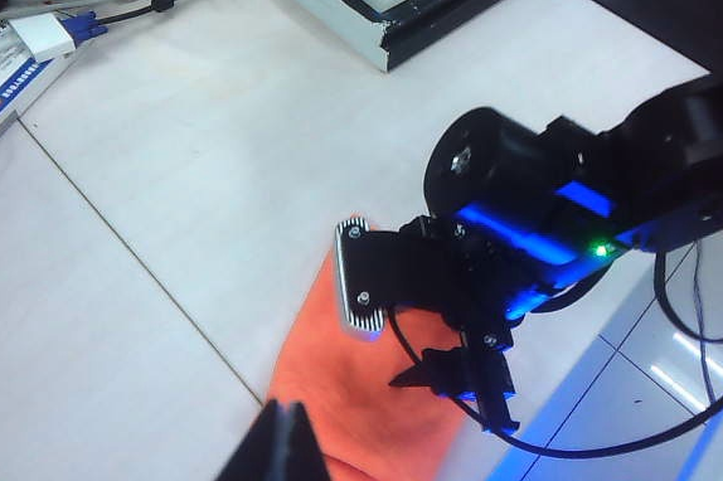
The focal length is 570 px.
Depth-wise, along the approach, the rag near (355, 407) lies in front of the fingers by 8.5 in.
